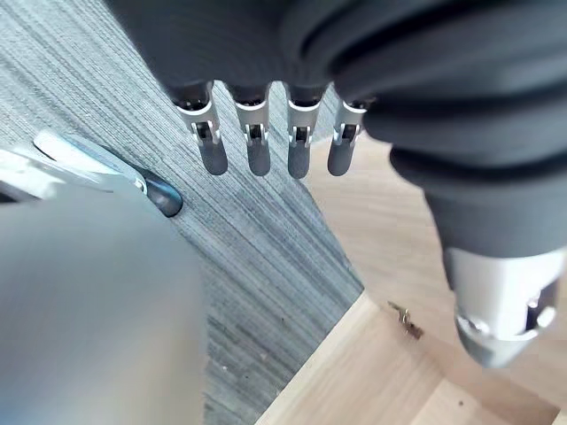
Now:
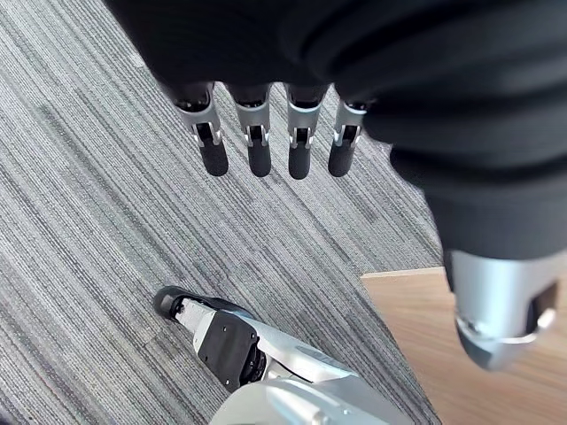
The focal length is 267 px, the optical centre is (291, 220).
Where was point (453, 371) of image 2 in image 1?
[354, 223]
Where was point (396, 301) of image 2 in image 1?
[315, 172]
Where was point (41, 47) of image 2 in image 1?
out of view
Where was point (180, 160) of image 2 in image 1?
[85, 29]
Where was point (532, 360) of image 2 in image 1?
[393, 199]
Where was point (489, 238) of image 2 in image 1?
on the gripper
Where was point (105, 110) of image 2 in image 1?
out of view
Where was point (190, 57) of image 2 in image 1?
on the gripper
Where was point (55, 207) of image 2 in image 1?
out of view
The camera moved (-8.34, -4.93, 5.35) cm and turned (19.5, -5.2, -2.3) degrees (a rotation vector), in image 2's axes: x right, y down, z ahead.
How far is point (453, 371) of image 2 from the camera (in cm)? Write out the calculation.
In image 1: (354, 223)
Lens distortion: small
With the camera's turn undone = (354, 223) rotated by (-19.5, 5.2, 2.3) degrees = (384, 323)
Disparity in x = 384 − 453 = -69 px
Pixels from centre = 384 − 291 = 93 px
Depth = (focal length × move right − pixels from centre × move ahead) ÷ disparity = (267 × (-8.34) − 93 × 5.35) ÷ (-69) = (-2226.78 − 497.55) ÷ (-69) = -2724.33 ÷ (-69) = 39.5 cm
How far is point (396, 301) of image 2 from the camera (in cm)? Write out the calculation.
In image 1: (315, 172)
Lens distortion: small
With the camera's turn undone = (315, 172) rotated by (-19.5, 5.2, 2.3) degrees = (340, 265)
Disparity in x = 340 − 396 = -56 px
Pixels from centre = 340 − 291 = 49 px
Depth = (focal length × move right − pixels from centre × move ahead) ÷ disparity = (267 × (-8.34) − 49 × 5.35) ÷ (-56) = (-2226.78 − 262.15) ÷ (-56) = -2488.93 ÷ (-56) = 44.4 cm
